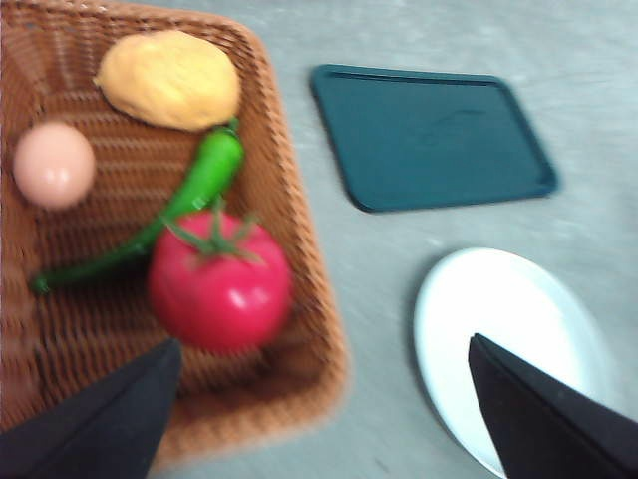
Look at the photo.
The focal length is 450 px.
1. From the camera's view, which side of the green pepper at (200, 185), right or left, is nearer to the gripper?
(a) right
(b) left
(a) right
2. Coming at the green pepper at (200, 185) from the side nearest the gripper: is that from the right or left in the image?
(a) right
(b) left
(a) right
